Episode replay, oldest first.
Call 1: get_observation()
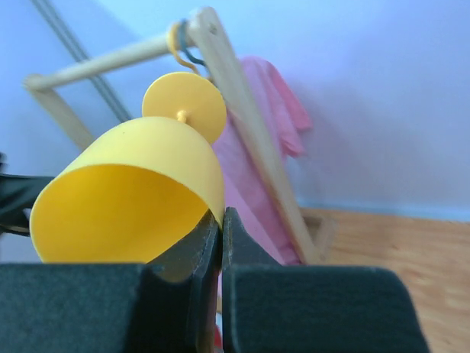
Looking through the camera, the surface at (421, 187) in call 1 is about 656 millimetres away.
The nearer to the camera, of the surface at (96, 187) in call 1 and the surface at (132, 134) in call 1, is the surface at (132, 134) in call 1.
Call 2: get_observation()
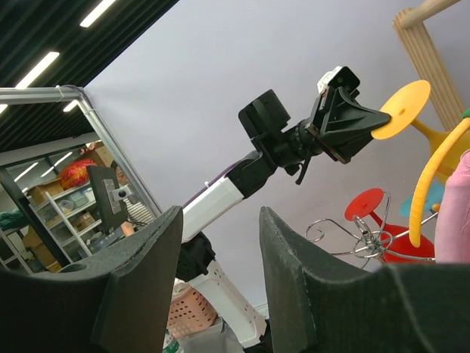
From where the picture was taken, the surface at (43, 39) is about 2538 millimetres away.
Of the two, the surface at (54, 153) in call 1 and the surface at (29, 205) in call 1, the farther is the surface at (54, 153) in call 1.
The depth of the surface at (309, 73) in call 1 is 597 millimetres.
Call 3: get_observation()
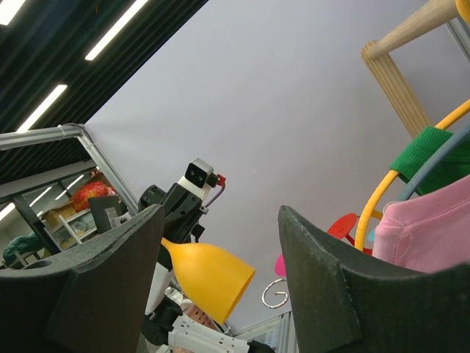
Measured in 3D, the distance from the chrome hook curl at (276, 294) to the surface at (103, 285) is 974 millimetres.
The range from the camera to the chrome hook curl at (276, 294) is 962 millimetres.
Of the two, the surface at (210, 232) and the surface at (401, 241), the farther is the surface at (210, 232).
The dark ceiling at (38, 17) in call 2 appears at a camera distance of 2279 millimetres.
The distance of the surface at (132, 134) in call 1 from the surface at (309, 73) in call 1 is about 542 millimetres.
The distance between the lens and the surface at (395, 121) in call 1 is 585 millimetres.
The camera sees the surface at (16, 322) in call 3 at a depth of 53 millimetres.
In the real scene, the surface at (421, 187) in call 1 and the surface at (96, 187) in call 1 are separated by 698 millimetres, point to point.
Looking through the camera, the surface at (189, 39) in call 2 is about 815 millimetres away.
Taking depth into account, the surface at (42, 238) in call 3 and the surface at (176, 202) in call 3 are 4428 millimetres apart.
